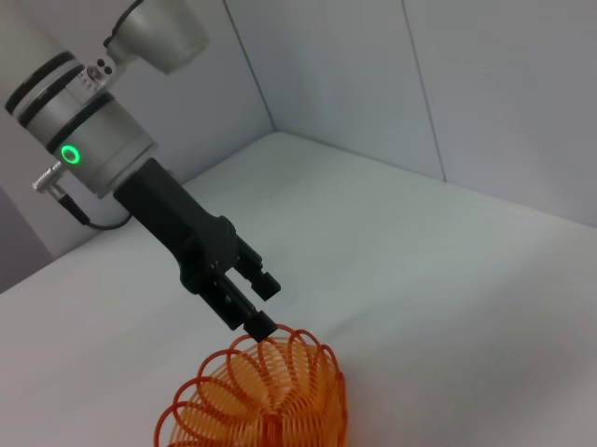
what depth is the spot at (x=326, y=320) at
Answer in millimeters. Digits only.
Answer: 498
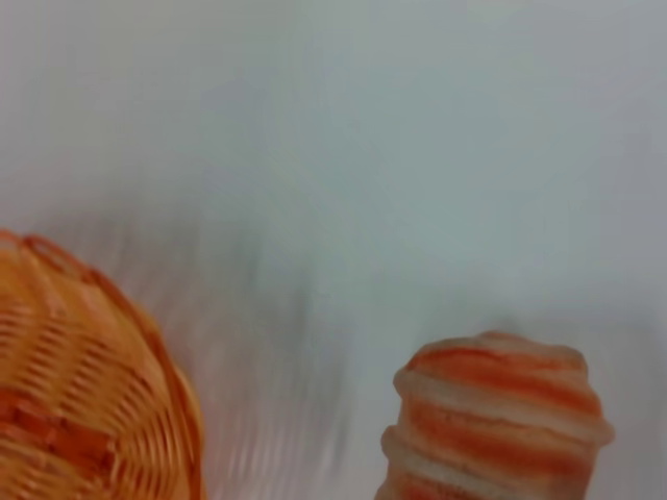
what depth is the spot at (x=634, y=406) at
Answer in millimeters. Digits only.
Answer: 207
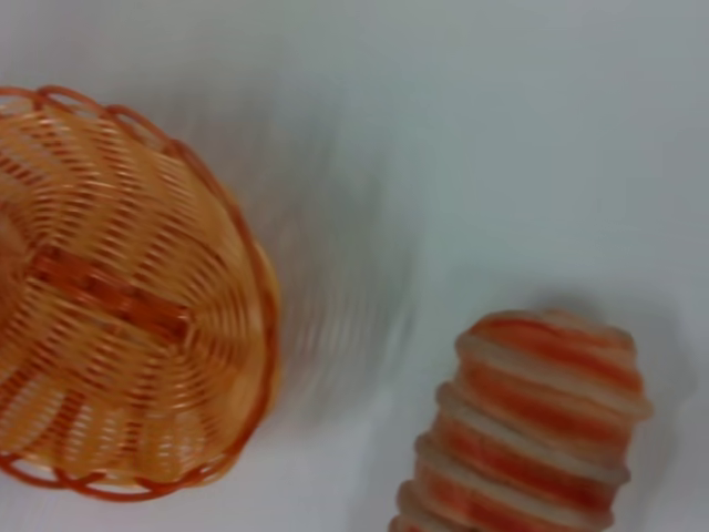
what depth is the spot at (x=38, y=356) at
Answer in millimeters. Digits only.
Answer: 268
